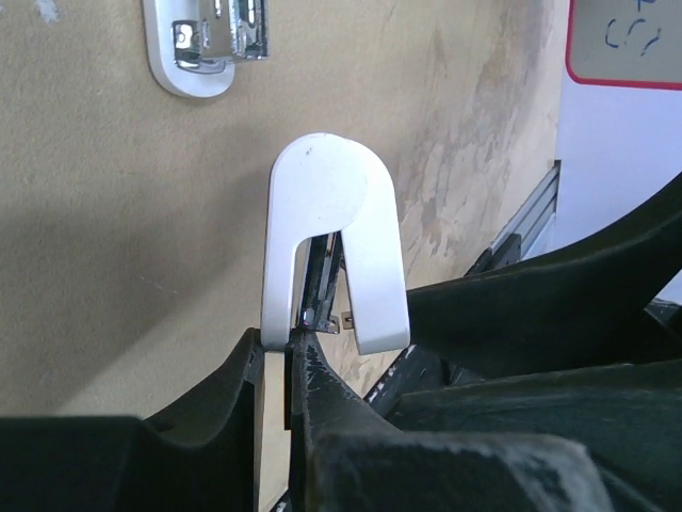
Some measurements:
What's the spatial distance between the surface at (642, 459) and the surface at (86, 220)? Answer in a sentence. The distance is about 6.0 inches.
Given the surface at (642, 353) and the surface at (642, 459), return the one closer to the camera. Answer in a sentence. The nearer one is the surface at (642, 459).
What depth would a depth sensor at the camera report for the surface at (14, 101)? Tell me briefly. 4.3 inches from the camera.
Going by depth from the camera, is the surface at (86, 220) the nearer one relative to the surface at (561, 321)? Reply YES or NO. YES
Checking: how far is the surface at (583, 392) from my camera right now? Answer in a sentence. The depth is 4.0 inches.
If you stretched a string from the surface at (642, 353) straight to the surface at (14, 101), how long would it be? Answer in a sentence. They're about 8.0 inches apart.
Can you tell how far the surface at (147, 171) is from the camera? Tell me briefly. Looks like 5.6 inches.
